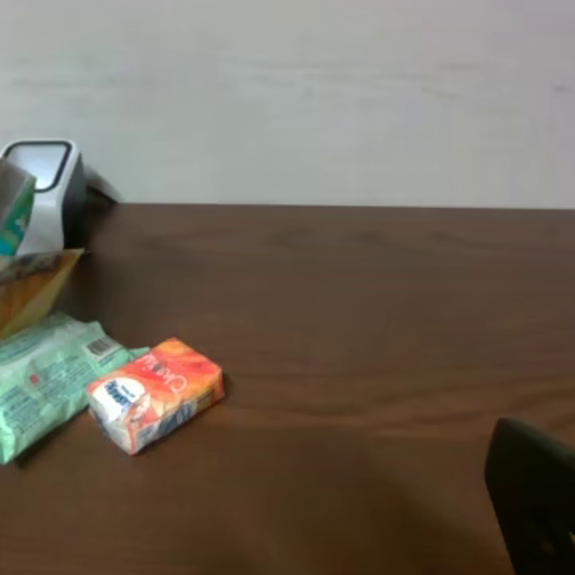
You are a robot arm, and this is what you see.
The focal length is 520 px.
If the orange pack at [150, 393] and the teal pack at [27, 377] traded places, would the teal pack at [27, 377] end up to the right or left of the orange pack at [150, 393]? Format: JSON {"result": "right"}
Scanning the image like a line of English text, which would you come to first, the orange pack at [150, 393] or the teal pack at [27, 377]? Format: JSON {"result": "the teal pack"}
